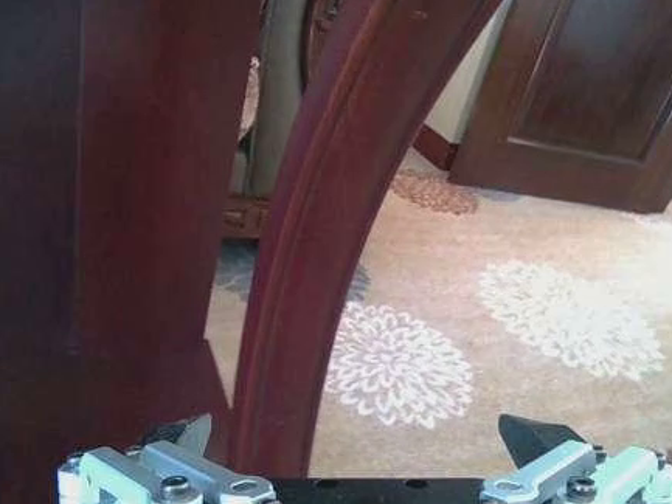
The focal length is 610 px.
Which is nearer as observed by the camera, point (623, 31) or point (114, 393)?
point (114, 393)

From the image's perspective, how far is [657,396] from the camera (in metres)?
1.192

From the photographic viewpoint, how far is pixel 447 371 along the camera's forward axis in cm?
109.3

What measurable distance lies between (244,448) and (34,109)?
1.351 feet

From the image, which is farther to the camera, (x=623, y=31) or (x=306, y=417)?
(x=623, y=31)

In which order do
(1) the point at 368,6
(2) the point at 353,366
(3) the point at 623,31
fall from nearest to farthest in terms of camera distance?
(1) the point at 368,6
(2) the point at 353,366
(3) the point at 623,31

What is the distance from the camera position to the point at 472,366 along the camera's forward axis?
1122 millimetres

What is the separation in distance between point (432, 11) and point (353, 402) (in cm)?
75.6

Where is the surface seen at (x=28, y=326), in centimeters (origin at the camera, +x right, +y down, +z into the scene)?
(-38.6, 9.4, 74.9)

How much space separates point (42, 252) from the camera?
706 millimetres

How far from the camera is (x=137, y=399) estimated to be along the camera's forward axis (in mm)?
762

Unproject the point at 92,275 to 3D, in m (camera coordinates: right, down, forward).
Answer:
(-0.302, 0.029, 0.746)

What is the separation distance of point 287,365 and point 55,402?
1.364ft

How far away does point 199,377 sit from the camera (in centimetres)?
82.7

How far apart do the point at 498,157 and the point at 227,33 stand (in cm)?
141.3

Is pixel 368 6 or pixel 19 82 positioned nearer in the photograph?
pixel 368 6

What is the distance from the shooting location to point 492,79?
1.819 meters

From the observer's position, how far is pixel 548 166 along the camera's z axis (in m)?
1.977

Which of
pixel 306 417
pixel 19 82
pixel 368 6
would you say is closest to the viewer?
pixel 368 6

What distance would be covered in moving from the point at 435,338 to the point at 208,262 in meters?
0.533

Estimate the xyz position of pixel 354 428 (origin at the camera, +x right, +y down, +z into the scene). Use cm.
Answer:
(2.8, 27.0, 91.2)

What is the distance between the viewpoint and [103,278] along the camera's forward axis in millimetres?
754

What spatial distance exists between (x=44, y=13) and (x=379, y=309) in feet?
2.617
